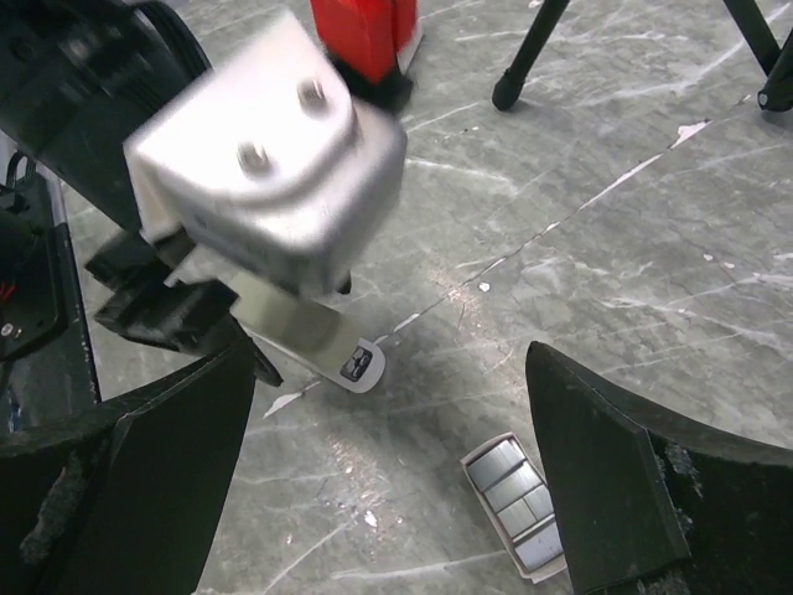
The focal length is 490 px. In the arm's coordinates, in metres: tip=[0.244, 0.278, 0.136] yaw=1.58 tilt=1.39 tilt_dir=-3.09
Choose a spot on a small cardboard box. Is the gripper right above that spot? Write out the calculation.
Small cardboard box: pixel (552, 567)
Spot straight below the gripper: (462, 443)
Error right in the picture ≈ 0.038 m
Error up in the picture ≈ -0.056 m
Picture right, in the arm's axes = (cos(yaw), sin(yaw)) = (cos(1.58), sin(1.58)) = (-0.009, 1.000)
Picture up, in the arm's axes = (-sin(yaw), cos(yaw)) = (-1.000, -0.009)
Move = error right × picture right + error up × picture up = 0.038 × (-0.009, 1.000) + (-0.056) × (-1.000, -0.009) = (0.056, 0.039) m
Target = tip + move = (0.244, 0.278) + (0.056, 0.039) = (0.300, 0.317) m
Distance to move = √(0.056² + 0.039²) = 0.068 m
Lined up (within 0.02 m)? 0.068 ≥ 0.02, so no
